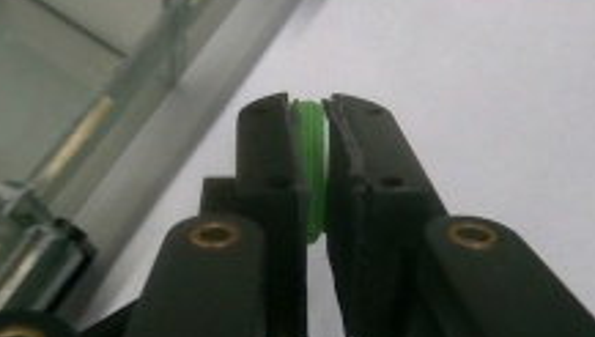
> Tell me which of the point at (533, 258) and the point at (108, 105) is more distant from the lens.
The point at (108, 105).
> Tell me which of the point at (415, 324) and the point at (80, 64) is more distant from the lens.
The point at (80, 64).
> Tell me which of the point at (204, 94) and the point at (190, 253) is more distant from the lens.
The point at (204, 94).
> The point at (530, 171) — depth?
0.164 meters.
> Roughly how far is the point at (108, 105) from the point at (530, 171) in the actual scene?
0.114 meters.
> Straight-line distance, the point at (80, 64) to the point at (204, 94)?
0.032 meters.
